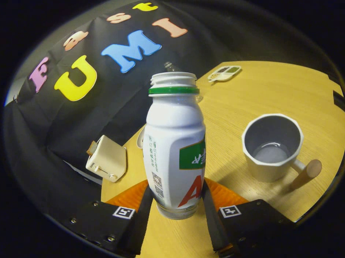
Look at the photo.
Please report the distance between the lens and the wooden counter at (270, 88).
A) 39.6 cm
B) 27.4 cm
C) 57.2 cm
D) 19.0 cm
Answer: B)
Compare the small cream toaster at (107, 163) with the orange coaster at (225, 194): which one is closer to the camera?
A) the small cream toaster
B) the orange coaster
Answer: B)
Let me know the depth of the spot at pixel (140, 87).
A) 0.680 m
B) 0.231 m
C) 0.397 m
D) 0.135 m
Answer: A)
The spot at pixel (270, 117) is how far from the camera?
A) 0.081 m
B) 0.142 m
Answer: B)
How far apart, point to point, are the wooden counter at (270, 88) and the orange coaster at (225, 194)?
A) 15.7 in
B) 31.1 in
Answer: A)
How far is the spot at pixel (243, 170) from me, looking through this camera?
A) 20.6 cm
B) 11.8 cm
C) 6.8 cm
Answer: A)
